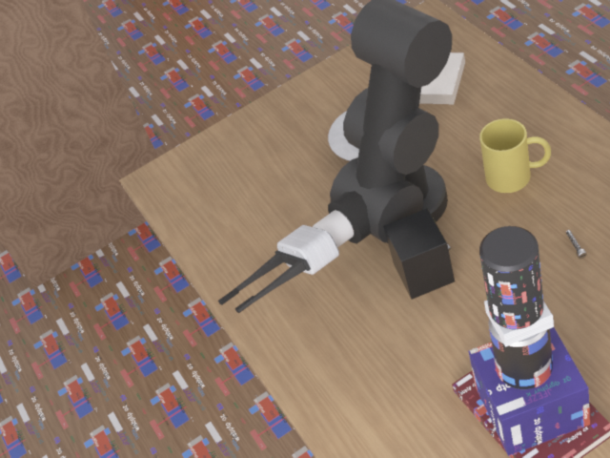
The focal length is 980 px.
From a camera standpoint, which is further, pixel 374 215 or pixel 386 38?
pixel 374 215

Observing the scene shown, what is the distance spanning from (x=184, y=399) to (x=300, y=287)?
0.896 m

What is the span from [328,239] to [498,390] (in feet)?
1.197

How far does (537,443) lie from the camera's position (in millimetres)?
1312

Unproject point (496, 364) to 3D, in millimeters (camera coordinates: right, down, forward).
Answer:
(248, 176, 1266)

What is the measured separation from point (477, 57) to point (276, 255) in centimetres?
62.3

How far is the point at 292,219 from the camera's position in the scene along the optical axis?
171.5cm

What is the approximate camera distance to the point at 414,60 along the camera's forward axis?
140.8 centimetres

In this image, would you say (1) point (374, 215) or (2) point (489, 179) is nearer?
(1) point (374, 215)

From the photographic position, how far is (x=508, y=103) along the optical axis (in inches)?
69.83

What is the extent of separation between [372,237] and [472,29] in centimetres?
54.3

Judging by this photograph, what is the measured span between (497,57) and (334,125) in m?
0.343

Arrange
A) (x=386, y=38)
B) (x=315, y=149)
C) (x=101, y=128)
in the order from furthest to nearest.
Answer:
(x=101, y=128), (x=315, y=149), (x=386, y=38)

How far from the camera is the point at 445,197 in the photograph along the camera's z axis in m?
1.632

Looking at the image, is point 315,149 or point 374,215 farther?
point 315,149

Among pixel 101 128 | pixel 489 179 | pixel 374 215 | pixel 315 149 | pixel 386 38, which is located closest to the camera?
pixel 386 38

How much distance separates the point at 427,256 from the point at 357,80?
54.9 centimetres

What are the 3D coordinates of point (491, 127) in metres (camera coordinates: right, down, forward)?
(0.309, -0.168, 1.617)

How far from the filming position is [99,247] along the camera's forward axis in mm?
2790

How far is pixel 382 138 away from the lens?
1489 millimetres

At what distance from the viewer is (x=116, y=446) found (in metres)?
2.360

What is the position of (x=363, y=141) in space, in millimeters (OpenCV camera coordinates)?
(91, -135, 1518)

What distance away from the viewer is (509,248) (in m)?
1.093
